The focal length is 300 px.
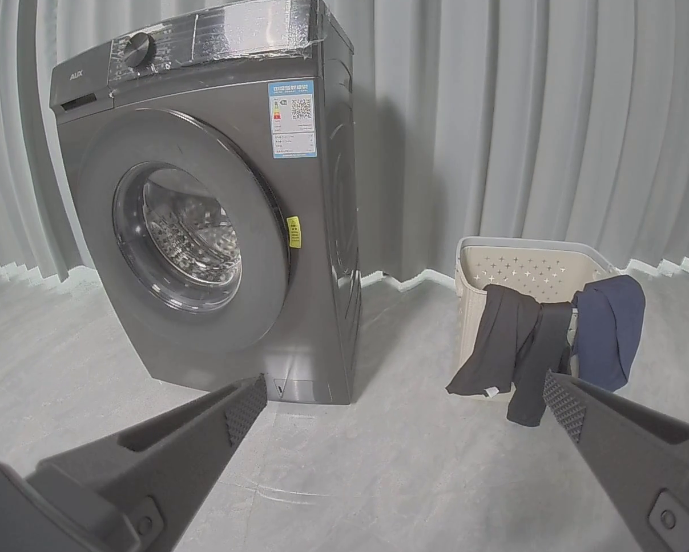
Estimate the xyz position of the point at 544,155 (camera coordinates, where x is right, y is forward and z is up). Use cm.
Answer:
(71.6, 85.8, 42.2)

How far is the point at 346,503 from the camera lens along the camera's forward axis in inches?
20.93

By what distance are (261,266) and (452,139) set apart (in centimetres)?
76.5

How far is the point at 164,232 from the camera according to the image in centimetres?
59.7

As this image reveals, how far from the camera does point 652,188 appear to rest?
0.837 m

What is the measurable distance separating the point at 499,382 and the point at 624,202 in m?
1.067

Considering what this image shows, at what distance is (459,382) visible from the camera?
1.764ft

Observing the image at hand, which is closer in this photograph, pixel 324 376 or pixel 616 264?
pixel 324 376

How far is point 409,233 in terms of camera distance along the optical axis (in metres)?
1.029

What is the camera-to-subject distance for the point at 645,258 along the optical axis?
97.9 centimetres

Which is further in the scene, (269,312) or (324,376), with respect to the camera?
(324,376)

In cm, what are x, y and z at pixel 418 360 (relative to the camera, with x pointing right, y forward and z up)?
(20.6, 83.4, -24.8)

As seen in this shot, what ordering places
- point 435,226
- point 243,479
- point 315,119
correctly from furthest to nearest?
point 435,226, point 243,479, point 315,119

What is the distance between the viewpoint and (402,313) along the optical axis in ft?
3.345

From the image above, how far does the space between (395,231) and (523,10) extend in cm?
87.8

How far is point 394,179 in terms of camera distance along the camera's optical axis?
0.952m

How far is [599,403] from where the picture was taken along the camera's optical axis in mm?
61

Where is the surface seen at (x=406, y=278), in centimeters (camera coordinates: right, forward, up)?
(23.9, 113.9, -1.1)

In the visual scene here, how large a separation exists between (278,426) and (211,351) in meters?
0.250

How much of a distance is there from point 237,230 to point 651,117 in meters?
1.444

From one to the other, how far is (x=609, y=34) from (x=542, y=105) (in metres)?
0.399

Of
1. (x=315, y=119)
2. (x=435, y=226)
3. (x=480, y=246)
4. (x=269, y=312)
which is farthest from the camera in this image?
(x=435, y=226)

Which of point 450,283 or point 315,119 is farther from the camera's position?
point 450,283
